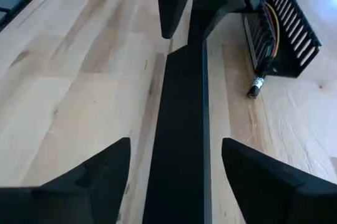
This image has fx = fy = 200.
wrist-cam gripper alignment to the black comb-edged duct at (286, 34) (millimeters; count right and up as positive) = +160, +61
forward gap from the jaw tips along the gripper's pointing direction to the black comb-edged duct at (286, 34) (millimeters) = 192
